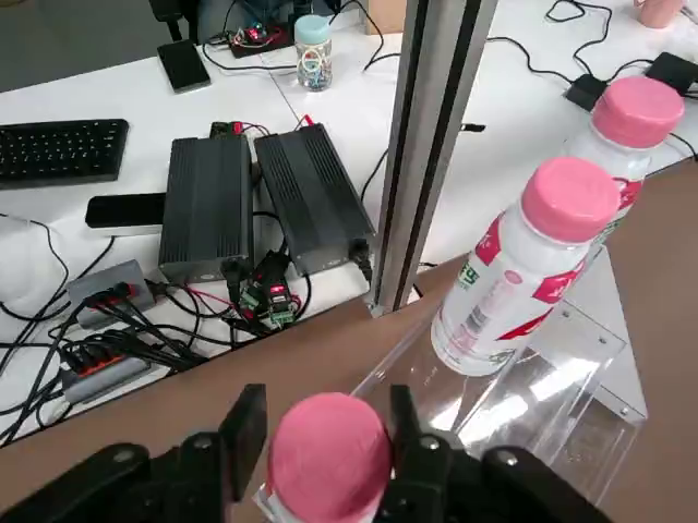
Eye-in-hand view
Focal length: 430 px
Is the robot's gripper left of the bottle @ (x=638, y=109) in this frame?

yep

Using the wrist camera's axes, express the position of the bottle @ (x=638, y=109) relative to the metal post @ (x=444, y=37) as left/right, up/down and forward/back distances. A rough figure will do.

96 mm to the right / 49 mm down / 22 mm back

